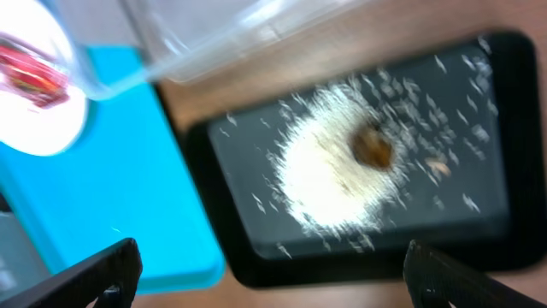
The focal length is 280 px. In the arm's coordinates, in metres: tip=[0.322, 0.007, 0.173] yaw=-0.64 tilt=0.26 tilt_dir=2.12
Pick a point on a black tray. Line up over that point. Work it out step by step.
Black tray: pixel (491, 239)
Where the gripper would land: (318, 130)
Gap right in the image ≈ 0.159 m
Gap up in the image ≈ -0.088 m
Image right, in the arm's axes = (cos(yaw), sin(yaw)) = (cos(-0.64), sin(-0.64)) = (0.802, -0.597)
Image up, in the arm's axes = (-sin(yaw), cos(yaw)) = (0.597, 0.802)
Move = gap right × image right + gap up × image up = 0.159 × (0.802, -0.597) + (-0.088) × (0.597, 0.802) = (0.075, -0.165) m
New position = tip + move = (0.322, 0.007) + (0.075, -0.165) = (0.397, -0.158) m
Distance to move = √(0.075² + (-0.165)²) = 0.181 m
Already lined up (within 0.02 m)? 0.181 ≥ 0.02, so no
